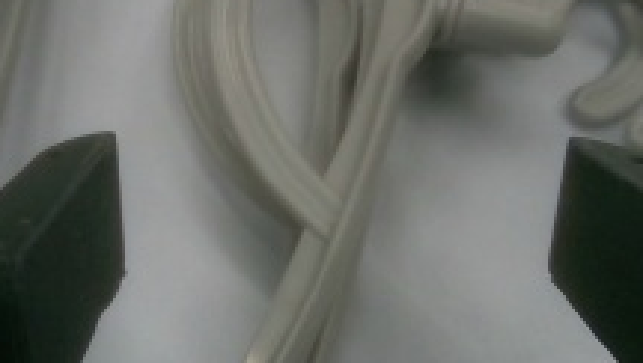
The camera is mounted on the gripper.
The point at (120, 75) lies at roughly 0.180 m from the camera.
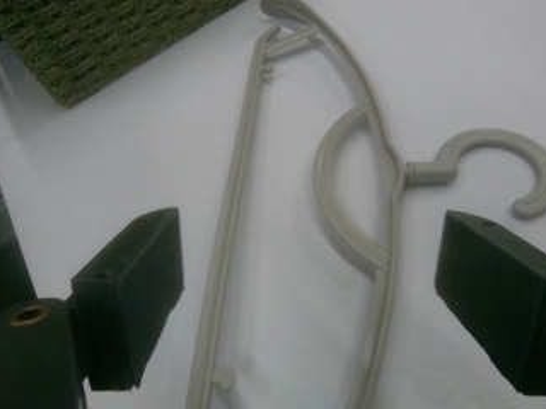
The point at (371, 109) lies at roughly 0.248 m from the camera.
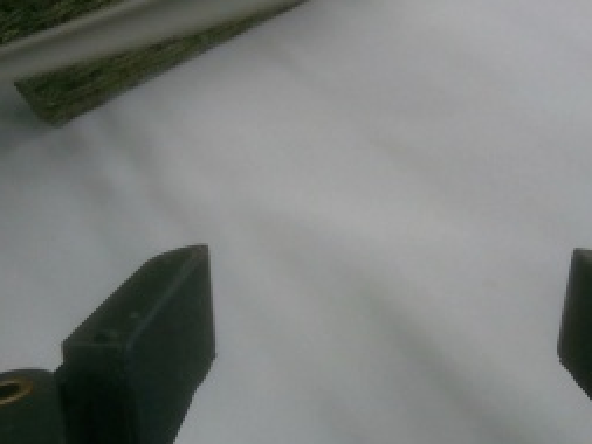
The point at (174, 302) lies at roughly 0.083 m from the camera.
